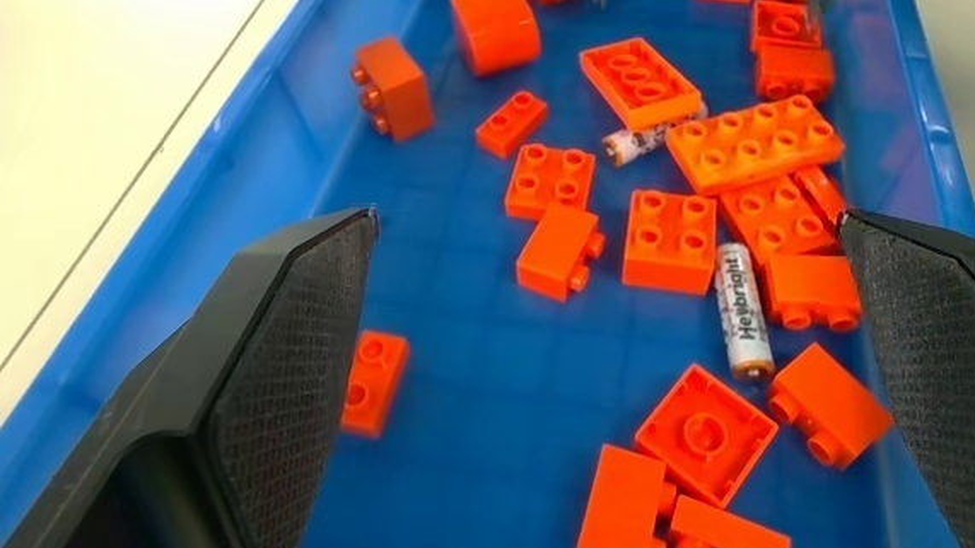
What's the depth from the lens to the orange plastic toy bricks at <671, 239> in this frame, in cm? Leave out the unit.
22.7
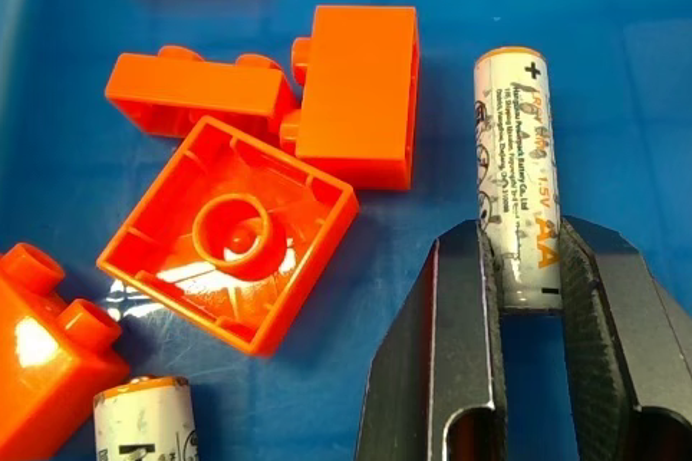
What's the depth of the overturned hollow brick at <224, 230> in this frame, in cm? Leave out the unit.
10.5
